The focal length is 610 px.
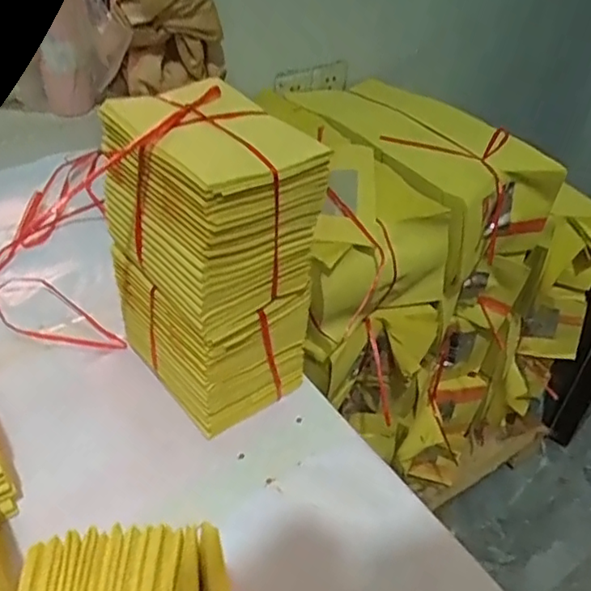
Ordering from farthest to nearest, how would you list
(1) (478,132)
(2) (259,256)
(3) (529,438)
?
(3) (529,438) > (1) (478,132) > (2) (259,256)

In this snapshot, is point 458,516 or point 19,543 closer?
point 19,543

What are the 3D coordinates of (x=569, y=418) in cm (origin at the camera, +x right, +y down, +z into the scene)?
(79.3, 35.7, 175.7)

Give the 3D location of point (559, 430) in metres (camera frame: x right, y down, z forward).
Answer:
(0.756, 0.387, 1.742)

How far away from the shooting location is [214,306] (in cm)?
48.5

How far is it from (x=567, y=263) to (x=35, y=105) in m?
1.01

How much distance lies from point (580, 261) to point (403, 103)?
0.47 meters

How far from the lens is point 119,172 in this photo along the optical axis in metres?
0.52

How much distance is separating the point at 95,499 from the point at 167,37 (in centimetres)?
71.1

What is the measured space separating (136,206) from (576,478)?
5.101ft

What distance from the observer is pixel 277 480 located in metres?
0.56

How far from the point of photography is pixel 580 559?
4.682ft

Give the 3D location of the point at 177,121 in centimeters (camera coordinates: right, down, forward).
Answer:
(-9.2, -13.5, 47.2)

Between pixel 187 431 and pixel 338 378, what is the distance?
0.45 meters

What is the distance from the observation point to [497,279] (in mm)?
1080

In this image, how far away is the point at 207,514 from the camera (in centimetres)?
52.8

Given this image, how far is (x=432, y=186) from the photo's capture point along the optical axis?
867 mm

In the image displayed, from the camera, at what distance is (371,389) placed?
106.2cm

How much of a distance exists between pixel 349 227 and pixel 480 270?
0.37 metres

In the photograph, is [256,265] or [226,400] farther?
[226,400]

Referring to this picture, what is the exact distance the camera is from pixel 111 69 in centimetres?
96.8

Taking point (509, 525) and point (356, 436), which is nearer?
point (356, 436)

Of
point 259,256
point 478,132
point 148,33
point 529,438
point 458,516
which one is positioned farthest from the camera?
point 529,438
